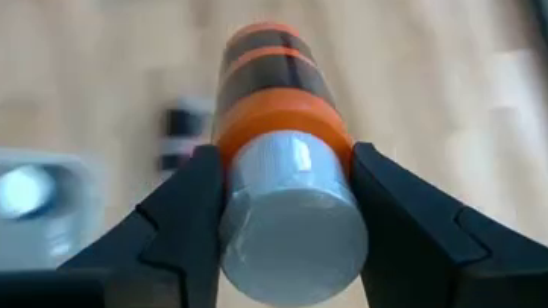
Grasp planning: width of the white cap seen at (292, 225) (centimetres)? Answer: about 2.4 centimetres
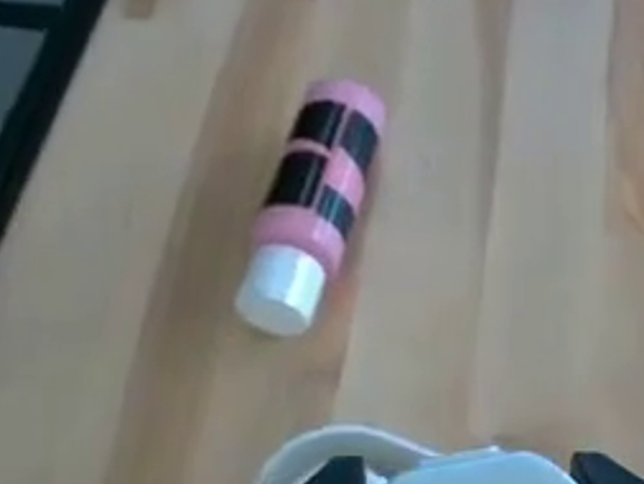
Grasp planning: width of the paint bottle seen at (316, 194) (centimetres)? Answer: about 3.1 centimetres
